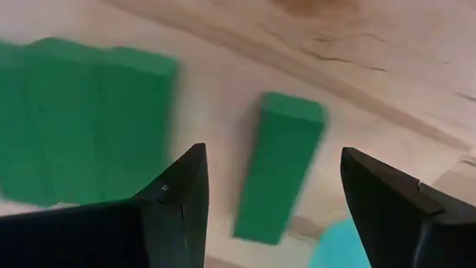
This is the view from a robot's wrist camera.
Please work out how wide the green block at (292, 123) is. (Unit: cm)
The green block at (292, 123) has a width of 2.4 centimetres.
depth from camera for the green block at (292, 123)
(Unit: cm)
The scene depth at the green block at (292, 123) is 11.0 centimetres.
